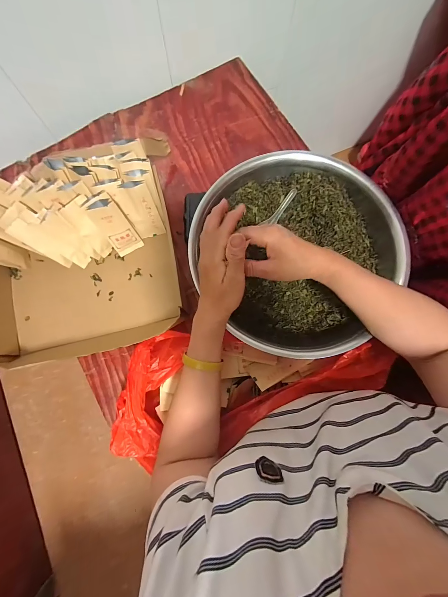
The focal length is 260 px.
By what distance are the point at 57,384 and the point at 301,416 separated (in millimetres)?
930

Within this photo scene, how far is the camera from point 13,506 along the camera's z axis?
784 millimetres

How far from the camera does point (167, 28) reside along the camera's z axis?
822mm

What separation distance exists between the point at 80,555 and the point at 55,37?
1.414 m

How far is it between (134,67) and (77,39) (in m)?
0.122

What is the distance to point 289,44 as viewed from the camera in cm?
93.9

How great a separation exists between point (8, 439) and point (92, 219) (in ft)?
2.948

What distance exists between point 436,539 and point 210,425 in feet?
0.784

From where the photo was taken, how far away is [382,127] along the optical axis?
40.4 centimetres

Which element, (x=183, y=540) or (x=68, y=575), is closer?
(x=183, y=540)

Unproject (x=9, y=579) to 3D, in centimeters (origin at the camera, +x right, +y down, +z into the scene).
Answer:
(-58.0, 75.8, 69.0)

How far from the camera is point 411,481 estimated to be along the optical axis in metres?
0.229

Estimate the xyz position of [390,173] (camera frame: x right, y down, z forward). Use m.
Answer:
(0.260, -0.195, 0.399)

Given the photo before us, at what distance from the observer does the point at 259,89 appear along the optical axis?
56.8 centimetres

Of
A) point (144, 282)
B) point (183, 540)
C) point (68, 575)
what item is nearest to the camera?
point (183, 540)

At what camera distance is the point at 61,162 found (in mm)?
440

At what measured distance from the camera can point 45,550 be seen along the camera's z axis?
0.801m

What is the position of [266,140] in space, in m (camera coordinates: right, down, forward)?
(0.091, -0.336, 0.544)

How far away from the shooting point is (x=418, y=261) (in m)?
0.454

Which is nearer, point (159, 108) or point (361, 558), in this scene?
point (361, 558)

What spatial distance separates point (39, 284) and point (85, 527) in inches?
34.41

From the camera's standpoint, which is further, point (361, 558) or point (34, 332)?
point (34, 332)

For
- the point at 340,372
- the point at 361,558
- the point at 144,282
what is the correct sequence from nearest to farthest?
the point at 361,558 → the point at 340,372 → the point at 144,282
